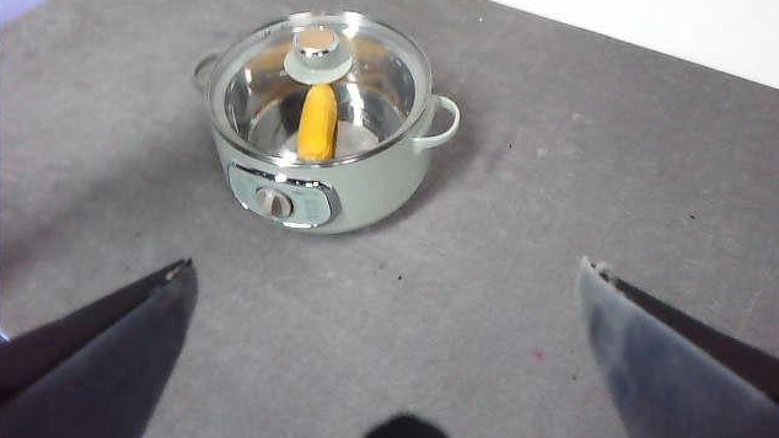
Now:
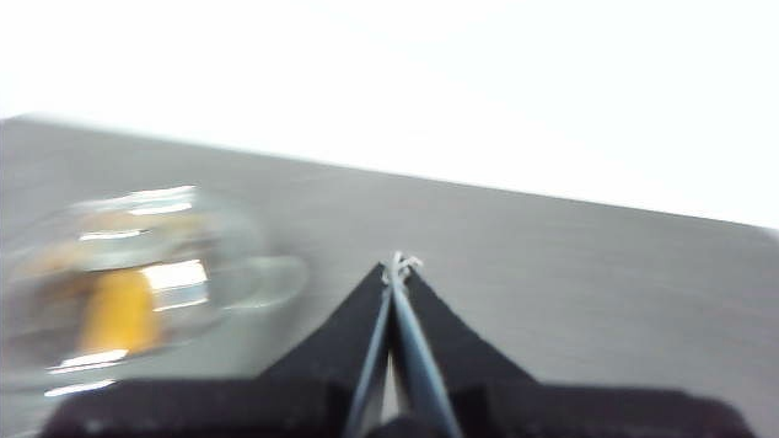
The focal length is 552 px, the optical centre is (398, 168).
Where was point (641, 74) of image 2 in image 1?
out of view
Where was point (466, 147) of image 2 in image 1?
[641, 11]
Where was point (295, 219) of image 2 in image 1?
[447, 63]
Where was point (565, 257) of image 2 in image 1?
[725, 149]
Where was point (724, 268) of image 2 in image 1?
out of view
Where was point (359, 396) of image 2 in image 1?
on the gripper
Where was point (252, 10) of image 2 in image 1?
out of view
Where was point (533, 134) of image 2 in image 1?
[726, 8]
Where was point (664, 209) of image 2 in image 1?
out of view
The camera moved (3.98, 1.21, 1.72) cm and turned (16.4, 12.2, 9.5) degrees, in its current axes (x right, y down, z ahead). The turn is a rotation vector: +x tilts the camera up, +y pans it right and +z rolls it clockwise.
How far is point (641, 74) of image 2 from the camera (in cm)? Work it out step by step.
Match in image 1: out of view, so can't triangulate
Estimated depth: about 73.4 cm
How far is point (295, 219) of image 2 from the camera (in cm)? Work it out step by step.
Match in image 1: (447, 63)
Lens distortion: small
With the camera's turn undone = (447, 63) rotated by (-16.4, -12.2, -9.5) degrees = (324, 225)
Disparity in x = 324 - 295 = 29 px
Pixels from centre = 324 - 398 = -74 px
Depth = (focal length * move right - pixels from centre * move ahead) / disparity = (552 * 3.98 - (-74) * 1.72) / 29 = (2196.96 - (-127.28)) / 29 = 2324.24 / 29 = 80.1 cm
